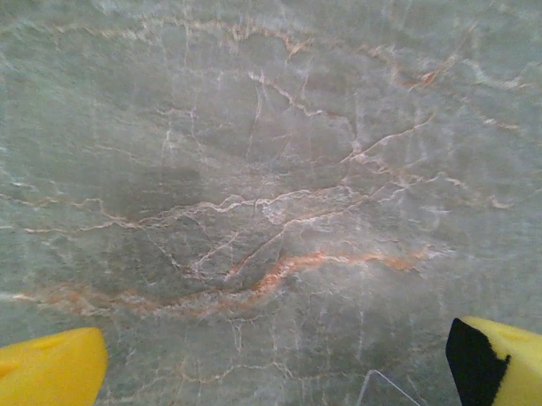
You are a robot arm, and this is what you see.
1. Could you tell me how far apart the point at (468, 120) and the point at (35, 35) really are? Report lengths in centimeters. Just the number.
18.8
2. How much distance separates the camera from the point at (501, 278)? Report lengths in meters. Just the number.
0.183
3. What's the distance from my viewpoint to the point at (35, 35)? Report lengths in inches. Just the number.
4.7
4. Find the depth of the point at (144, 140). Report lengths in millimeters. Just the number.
129
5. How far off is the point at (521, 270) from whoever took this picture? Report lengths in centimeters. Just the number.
18.6
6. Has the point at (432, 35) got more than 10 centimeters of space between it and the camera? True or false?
true
